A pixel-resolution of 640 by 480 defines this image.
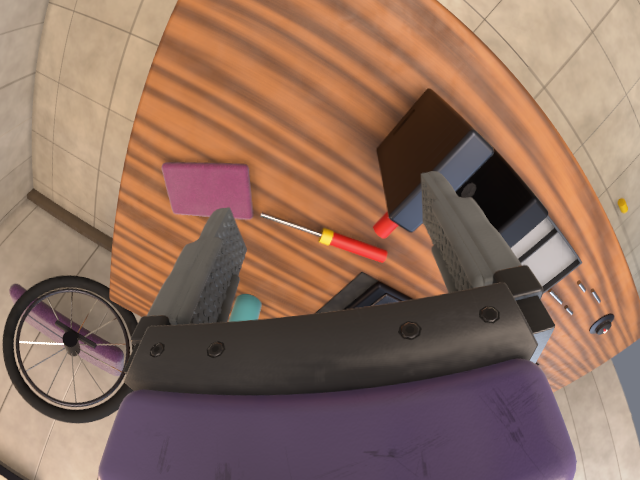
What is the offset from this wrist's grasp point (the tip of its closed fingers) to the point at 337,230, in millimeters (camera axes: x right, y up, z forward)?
(31, 6, 459)

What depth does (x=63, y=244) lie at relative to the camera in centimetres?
150.3

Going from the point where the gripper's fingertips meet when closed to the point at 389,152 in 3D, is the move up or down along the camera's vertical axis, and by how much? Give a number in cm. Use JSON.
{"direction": "up", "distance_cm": 11.4}

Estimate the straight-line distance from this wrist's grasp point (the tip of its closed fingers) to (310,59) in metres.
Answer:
0.36

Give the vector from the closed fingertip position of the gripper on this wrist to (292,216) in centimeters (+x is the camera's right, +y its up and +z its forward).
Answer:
(-5.7, 3.2, 44.5)

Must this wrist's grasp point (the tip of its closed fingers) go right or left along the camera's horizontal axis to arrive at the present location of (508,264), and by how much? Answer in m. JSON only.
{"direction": "right", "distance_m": 0.052}

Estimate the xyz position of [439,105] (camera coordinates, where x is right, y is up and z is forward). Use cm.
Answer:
(15.4, 17.3, 35.1)

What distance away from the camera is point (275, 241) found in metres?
0.64

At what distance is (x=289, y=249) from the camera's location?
655 millimetres

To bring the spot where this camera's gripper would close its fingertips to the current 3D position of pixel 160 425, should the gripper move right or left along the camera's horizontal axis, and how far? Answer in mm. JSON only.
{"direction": "left", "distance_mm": 36}

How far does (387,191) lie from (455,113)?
0.13m

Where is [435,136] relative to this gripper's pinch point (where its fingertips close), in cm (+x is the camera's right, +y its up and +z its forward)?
(13.0, 10.7, 17.3)

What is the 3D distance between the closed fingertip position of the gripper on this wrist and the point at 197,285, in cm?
7.4

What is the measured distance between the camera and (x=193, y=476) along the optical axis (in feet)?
0.13

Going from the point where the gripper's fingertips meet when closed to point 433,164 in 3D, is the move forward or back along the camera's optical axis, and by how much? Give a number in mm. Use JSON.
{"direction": "forward", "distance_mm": 151}

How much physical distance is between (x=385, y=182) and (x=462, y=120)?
0.440 feet

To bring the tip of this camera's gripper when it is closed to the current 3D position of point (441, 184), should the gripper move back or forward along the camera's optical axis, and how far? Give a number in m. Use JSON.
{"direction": "back", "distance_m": 0.028}

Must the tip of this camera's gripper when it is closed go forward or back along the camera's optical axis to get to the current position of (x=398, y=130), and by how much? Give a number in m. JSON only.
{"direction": "forward", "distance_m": 0.285}

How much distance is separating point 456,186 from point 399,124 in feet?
0.61

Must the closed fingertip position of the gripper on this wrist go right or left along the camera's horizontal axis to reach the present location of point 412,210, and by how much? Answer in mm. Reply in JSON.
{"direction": "right", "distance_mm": 99}
